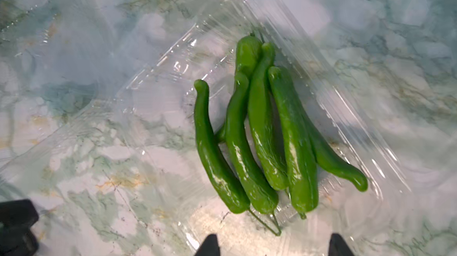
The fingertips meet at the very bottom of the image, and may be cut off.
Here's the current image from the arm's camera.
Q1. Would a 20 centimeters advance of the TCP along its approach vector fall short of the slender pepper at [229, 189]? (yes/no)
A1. no

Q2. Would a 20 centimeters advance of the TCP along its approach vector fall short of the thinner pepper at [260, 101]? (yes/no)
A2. no

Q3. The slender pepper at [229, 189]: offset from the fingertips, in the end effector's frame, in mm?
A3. 28 millimeters to the left, 59 millimeters down, 89 millimeters forward.

